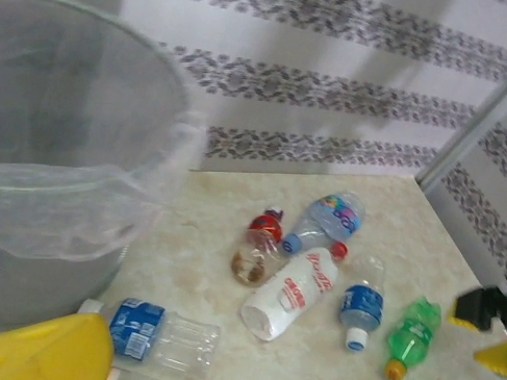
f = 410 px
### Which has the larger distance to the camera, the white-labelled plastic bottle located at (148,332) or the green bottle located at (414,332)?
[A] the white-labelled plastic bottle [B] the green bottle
[B]

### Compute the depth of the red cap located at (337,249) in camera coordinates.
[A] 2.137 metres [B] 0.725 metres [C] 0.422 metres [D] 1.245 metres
[B]

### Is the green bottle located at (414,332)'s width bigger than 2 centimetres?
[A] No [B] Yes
[B]

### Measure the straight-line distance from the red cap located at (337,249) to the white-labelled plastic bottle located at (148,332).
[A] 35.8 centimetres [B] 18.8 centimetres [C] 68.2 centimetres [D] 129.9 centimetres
[A]

